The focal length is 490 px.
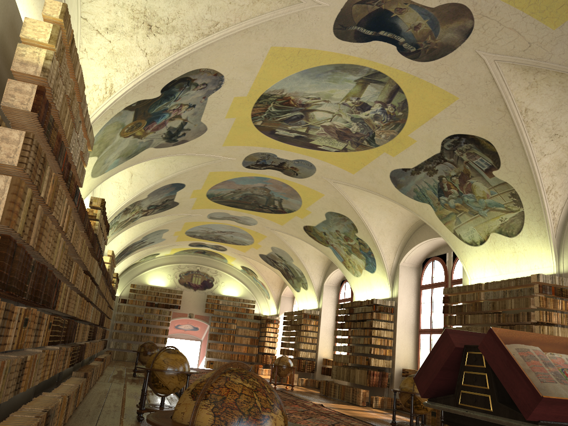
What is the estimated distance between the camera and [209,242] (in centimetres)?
2966

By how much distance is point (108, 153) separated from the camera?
10996 mm

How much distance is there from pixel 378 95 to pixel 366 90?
1.01ft

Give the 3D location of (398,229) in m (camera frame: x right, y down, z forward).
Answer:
(4.24, 0.24, 18.21)

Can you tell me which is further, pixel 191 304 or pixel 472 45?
pixel 191 304

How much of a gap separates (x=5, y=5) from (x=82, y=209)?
14.0 ft

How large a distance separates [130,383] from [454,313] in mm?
10756

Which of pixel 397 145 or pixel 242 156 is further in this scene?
pixel 242 156

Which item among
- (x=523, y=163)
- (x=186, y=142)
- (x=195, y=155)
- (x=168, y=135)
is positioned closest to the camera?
(x=523, y=163)

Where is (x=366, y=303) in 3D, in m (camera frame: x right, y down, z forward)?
(3.16, 3.10, 18.85)

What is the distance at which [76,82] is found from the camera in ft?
20.6

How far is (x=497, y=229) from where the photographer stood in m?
13.0

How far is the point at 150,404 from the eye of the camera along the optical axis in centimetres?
1007

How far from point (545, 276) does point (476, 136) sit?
3.50m

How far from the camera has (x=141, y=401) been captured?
944 centimetres

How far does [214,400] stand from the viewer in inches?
139

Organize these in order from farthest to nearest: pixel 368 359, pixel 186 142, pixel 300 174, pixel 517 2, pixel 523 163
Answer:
pixel 368 359 > pixel 300 174 > pixel 186 142 > pixel 523 163 > pixel 517 2

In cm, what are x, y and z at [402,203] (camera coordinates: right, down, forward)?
(374, -62, 1552)

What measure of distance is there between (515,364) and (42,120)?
16.5ft

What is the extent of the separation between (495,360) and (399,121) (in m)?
8.63

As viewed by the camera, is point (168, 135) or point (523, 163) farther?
point (168, 135)

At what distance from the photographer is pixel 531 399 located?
3.93 metres

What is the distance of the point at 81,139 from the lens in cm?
760
